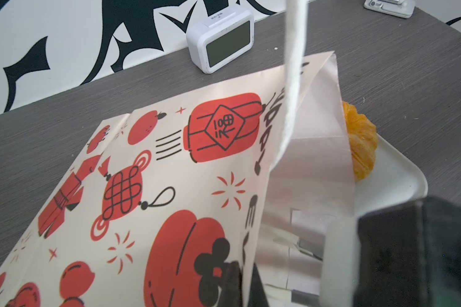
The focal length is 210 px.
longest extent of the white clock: 141 millimeters
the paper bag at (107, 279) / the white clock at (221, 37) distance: 380 millimeters
